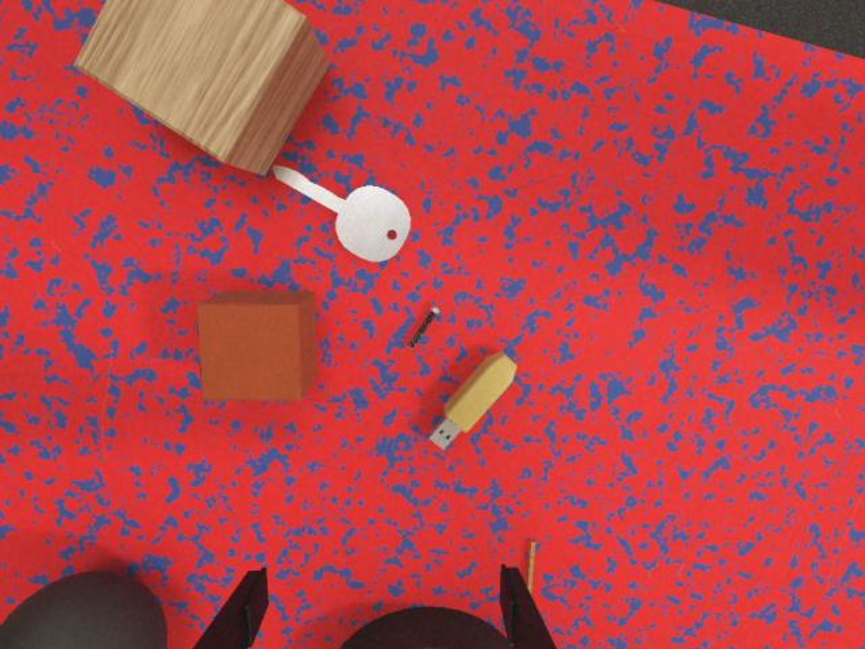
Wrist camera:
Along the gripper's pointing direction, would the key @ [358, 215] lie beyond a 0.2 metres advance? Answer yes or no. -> no
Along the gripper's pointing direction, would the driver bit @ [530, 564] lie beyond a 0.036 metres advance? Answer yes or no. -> yes
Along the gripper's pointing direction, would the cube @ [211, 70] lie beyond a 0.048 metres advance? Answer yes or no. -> no
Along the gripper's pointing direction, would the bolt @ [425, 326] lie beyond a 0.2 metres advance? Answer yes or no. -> no
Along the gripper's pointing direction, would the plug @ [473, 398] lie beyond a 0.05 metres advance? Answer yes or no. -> yes
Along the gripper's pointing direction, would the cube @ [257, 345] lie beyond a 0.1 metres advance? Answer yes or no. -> no
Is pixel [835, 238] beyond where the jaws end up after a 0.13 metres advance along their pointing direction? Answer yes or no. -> no
